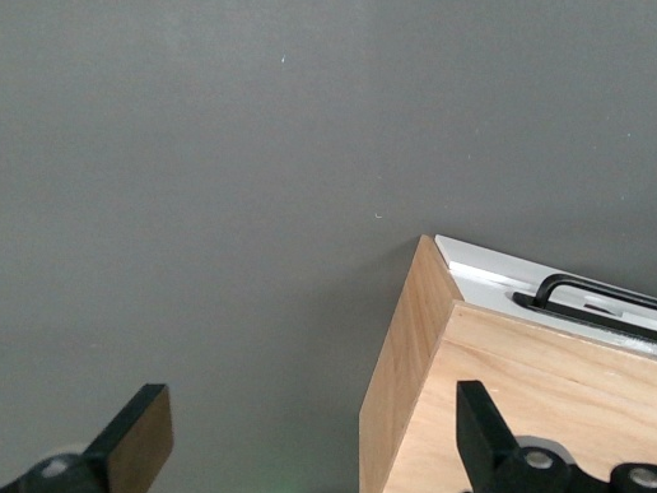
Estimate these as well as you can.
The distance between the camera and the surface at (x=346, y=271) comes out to sixty centimetres.
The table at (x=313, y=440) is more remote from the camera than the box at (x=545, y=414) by twenty-seven centimetres.
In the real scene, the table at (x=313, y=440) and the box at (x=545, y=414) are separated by thirty-five centimetres, point to point.
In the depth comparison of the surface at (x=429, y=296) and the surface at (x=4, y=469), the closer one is the surface at (x=429, y=296).
